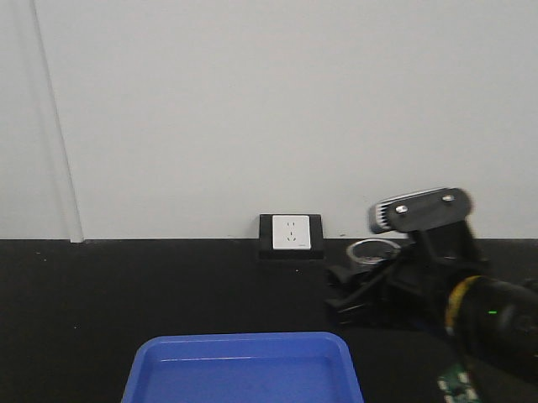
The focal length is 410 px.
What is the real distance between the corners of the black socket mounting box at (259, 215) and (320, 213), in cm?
14.5
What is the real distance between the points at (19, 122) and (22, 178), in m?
0.131
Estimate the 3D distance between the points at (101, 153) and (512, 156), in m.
0.918
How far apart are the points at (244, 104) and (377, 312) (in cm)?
61.9
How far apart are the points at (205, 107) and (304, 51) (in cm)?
23.4
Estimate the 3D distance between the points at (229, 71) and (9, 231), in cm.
65.6
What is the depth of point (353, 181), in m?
0.945
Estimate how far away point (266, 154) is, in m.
0.922
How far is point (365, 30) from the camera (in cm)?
81.8
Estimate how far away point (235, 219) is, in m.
0.993
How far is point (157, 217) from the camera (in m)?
0.982
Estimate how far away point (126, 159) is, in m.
0.923
